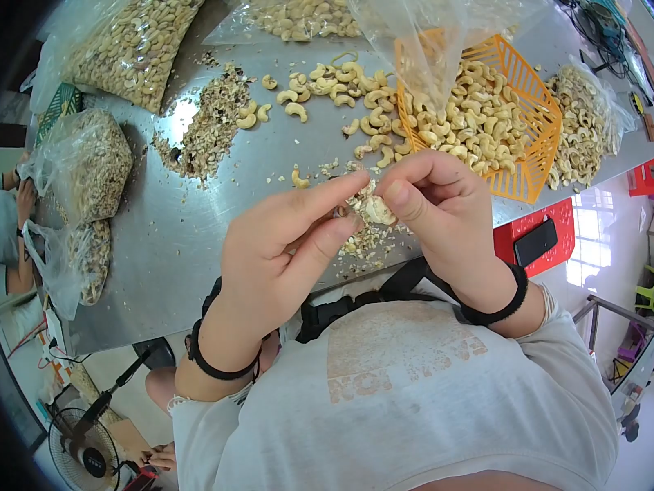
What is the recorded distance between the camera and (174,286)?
32.1 centimetres

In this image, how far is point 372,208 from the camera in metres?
0.135

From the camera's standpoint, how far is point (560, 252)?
1.655ft

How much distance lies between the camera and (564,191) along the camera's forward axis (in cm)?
26.6

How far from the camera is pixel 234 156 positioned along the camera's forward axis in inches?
11.52

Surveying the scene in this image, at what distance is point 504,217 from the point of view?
0.286 meters

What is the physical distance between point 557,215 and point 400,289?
0.610 meters

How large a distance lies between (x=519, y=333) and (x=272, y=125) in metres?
0.375

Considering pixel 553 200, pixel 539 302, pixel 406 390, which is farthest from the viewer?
pixel 553 200

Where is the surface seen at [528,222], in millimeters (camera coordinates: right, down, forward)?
(516, -62, 493)

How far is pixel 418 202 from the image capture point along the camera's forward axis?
12.8 cm

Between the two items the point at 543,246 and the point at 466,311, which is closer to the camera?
the point at 466,311

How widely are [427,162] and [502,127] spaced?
9.20 inches

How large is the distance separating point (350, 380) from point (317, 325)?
0.436 feet

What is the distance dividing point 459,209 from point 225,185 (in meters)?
0.274

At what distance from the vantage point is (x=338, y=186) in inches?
5.09

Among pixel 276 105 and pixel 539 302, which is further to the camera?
pixel 276 105

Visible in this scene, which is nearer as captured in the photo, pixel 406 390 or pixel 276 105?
pixel 406 390

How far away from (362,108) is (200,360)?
330mm

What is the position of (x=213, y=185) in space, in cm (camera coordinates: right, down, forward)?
(-15.0, -7.8, 29.8)

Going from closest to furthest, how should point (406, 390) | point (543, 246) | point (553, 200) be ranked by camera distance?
point (406, 390) → point (553, 200) → point (543, 246)

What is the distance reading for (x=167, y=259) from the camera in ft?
1.040

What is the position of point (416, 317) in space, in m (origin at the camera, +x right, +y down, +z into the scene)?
(0.080, 0.066, 0.213)
